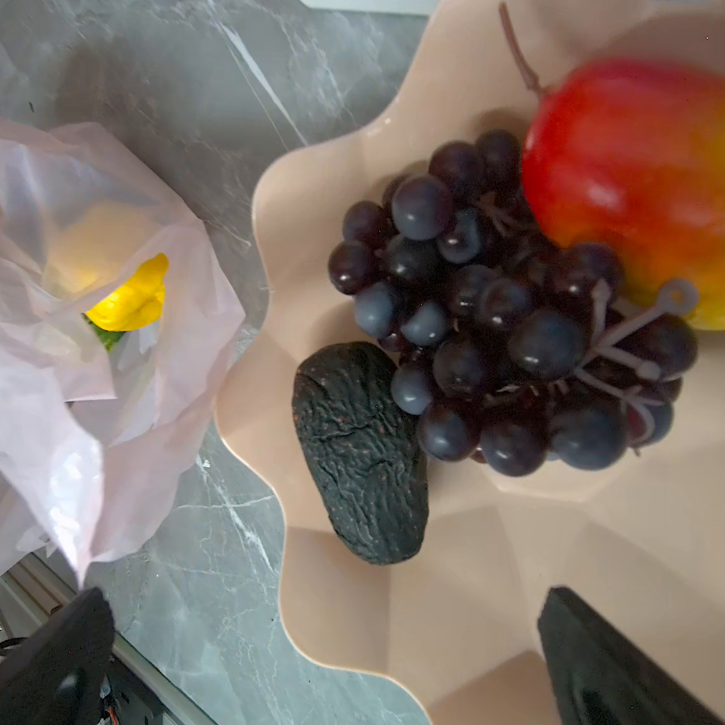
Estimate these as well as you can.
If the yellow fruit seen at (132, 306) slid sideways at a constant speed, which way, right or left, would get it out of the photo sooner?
left
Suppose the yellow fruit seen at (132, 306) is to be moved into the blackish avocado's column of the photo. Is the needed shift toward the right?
yes
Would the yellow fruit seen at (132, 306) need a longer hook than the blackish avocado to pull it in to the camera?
yes
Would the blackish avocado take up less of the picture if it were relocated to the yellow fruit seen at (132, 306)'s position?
yes
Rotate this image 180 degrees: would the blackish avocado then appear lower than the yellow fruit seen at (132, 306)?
no
